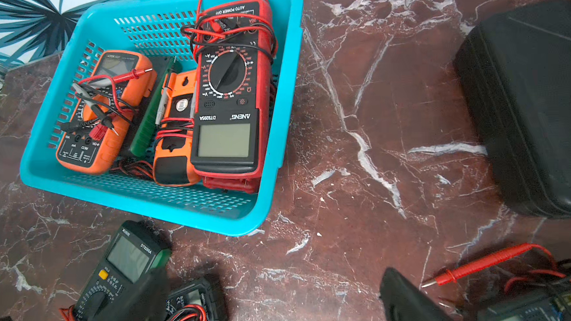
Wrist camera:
Between saying the basket @ (139, 24) is on the photo's right and saying it is on the photo's left, which is the mistake, the first or the second?
[A] the second
[B] the first
Answer: [B] the first
Seen from the camera, in which direction would pushing the green-edged multimeter @ (137, 252) sideways never bring it nearer to the red multimeter @ (230, 132): right or left?
[A] left
[B] right
Answer: [A] left
A scanner reads this picture one horizontal line at a time, beginning with the bottom line. Which of the red multimeter @ (230, 132) or the green-edged multimeter @ (137, 252) does it reach first?
[A] the green-edged multimeter
[B] the red multimeter
Answer: [A] the green-edged multimeter
For a viewer looking at a mirror reflection of this photo, which item sits on the left-hand side, the red multimeter @ (230, 132) or the green-edged multimeter @ (137, 252)?
[A] the red multimeter
[B] the green-edged multimeter
Answer: [A] the red multimeter
